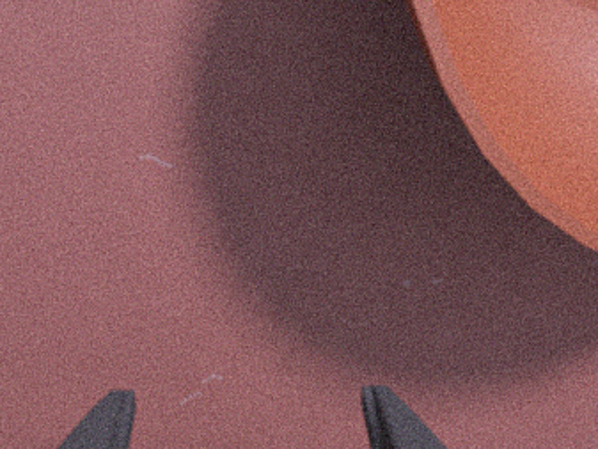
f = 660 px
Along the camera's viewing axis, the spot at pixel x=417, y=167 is 7 inches out.
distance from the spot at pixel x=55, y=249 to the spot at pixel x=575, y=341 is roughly 6 inches
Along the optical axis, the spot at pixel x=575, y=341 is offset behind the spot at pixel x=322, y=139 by 2 inches.
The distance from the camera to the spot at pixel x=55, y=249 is 6 inches.
